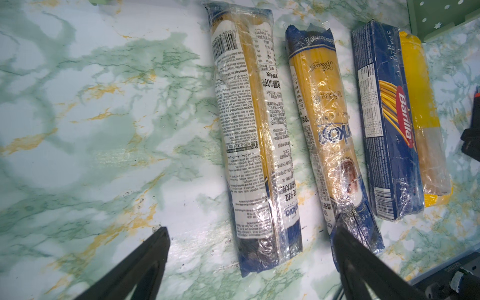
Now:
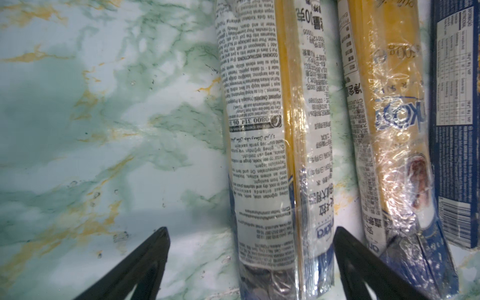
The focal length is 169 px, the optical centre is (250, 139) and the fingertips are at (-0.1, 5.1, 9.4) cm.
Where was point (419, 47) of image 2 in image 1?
[340, 92]
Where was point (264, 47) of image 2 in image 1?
[244, 103]
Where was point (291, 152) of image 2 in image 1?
[265, 162]
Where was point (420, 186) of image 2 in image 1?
[350, 178]
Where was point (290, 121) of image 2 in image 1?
[262, 144]
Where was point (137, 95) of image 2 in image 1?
[166, 134]
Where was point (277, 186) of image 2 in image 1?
[257, 183]
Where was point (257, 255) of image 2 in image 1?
[248, 230]
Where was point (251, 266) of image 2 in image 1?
[245, 238]
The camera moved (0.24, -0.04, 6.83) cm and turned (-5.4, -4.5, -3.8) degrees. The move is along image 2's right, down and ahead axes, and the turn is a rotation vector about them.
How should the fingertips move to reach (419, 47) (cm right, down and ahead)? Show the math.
In image 1: (340, 92)
Lens distortion: small
Corrected for the turn = (340, 92) rotated by (5.4, 4.5, 3.8) degrees = (365, 79)
Disparity in x = 365 − 419 = -54 px
Pixels from centre = 365 − 250 = 115 px
Depth = (focal length × move right − pixels from centre × move ahead) ÷ disparity = (169 × 0.24 − 115 × 6.83) ÷ (-54) = (40.56 − 785.45) ÷ (-54) = -744.89 ÷ (-54) = 13.8 cm
Right of the camera ≈ 13.9 cm
Down from the camera ≈ -7.0 cm
Offset = (right, down, depth) − fingertips = (13.9, -7.0, 13.8) − (-0.1, 5.1, 9.4) = (14.0, -12.1, 4.4) cm
Would the fingertips close on that exact spot? no
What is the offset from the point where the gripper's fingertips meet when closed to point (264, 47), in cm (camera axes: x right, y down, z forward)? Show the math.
In image 1: (244, 103)
Lens distortion: small
Corrected for the turn = (244, 103) rotated by (5.4, 4.5, 3.8) degrees = (260, 86)
Disparity in y = 86 − 47 = 39 px
Pixels from centre = 86 − 139 = -53 px
Depth = (focal length × move down − pixels from centre × move ahead) ÷ disparity = (169 × (-0.04) − (-53) × 6.83) ÷ 39 = (-6.76 − (-361.99)) ÷ 39 = 355.23 ÷ 39 = 9.1 cm
Right of the camera ≈ 0.7 cm
Down from the camera ≈ -4.6 cm
Offset = (right, down, depth) − fingertips = (0.7, -4.6, 9.1) − (-0.1, 5.1, 9.4) = (0.8, -9.7, -0.3) cm
Would the fingertips close on that exact spot? no
